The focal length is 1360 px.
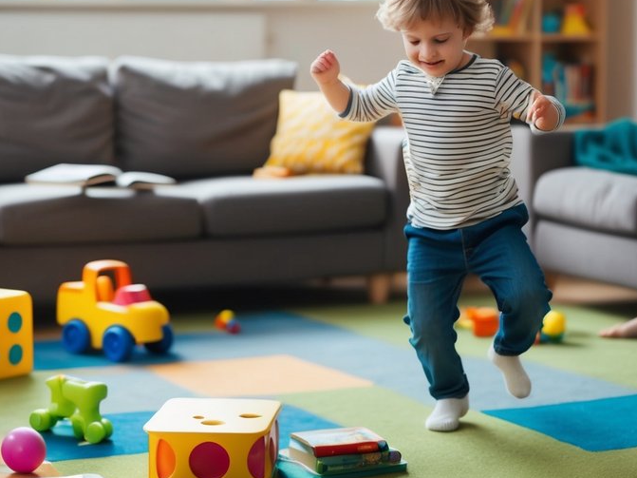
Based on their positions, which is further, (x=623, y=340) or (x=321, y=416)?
(x=623, y=340)

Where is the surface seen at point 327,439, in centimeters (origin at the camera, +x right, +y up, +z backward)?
(2, -38, -262)

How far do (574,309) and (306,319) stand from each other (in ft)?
2.99

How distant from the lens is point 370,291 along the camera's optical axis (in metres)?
4.65

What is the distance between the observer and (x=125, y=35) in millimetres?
5375

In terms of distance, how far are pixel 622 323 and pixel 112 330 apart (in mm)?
1599

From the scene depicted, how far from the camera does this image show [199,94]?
486 centimetres

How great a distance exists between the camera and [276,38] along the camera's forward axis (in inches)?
224

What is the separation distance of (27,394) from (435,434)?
1011mm

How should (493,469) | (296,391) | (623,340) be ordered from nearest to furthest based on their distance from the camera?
(493,469), (296,391), (623,340)

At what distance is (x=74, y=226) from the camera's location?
414cm

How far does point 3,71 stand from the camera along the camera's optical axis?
4.63 metres

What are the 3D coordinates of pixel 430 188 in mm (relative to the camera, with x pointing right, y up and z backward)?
(240, 108, -2916)

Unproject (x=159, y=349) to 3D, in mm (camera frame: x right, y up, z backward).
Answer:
(-436, -303, -3779)

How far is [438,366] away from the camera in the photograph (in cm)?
294

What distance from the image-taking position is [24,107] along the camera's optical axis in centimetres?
460

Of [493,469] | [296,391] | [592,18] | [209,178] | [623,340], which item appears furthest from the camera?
[592,18]

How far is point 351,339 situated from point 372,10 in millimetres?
2212

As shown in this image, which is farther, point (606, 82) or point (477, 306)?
point (606, 82)

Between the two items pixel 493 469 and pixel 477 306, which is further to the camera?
pixel 477 306

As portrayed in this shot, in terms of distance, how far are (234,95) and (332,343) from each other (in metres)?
1.31

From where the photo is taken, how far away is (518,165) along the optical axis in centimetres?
464

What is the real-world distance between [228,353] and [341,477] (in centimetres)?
127
